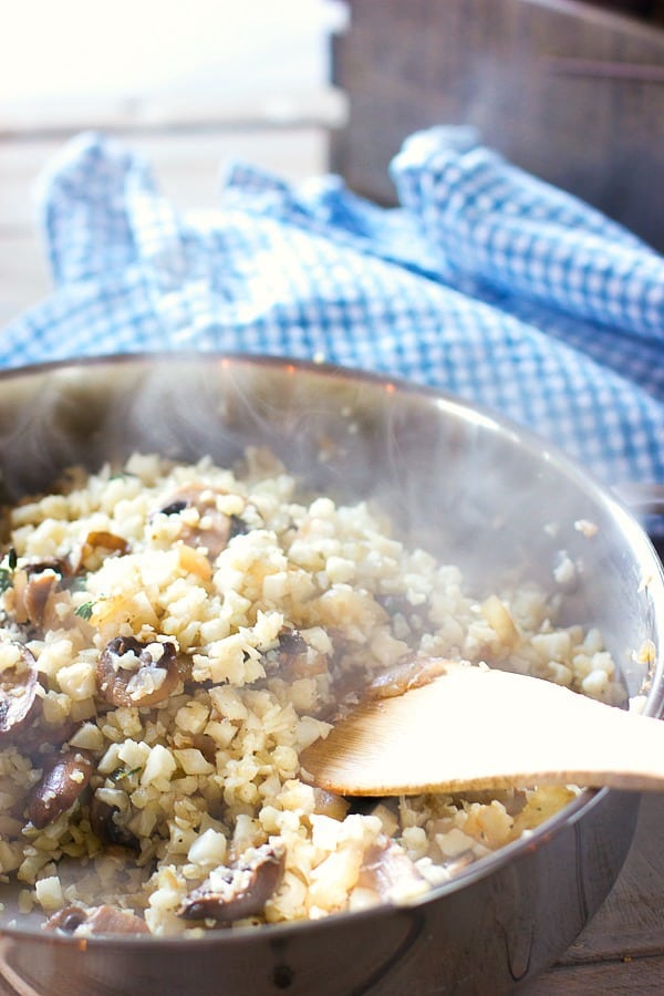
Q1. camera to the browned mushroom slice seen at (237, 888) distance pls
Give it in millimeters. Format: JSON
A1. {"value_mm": 484}

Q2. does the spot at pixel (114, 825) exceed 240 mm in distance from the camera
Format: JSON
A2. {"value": true}

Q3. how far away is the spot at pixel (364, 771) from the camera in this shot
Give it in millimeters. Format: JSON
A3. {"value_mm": 531}

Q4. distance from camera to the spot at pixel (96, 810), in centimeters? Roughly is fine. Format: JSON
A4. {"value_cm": 54}

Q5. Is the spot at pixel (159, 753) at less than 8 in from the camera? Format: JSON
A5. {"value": false}

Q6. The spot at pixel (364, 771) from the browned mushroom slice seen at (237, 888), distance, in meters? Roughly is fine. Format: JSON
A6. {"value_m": 0.07}

